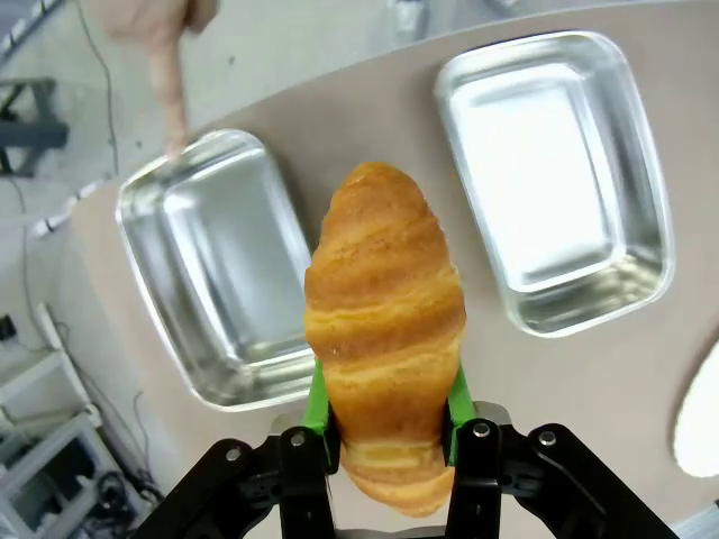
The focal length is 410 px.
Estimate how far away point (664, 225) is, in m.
0.22
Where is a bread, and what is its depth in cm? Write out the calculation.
Location: (385, 317)
Opposite edges: (307, 339), (460, 339)
Apparent size = 460 - 307 = 153 px
Physical size ≈ 4.6 cm
Depth = focal length × physical size / apparent size = 410 × 4.6 / 153 = 12.3 cm
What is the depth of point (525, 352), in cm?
30.8
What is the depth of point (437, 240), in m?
0.12
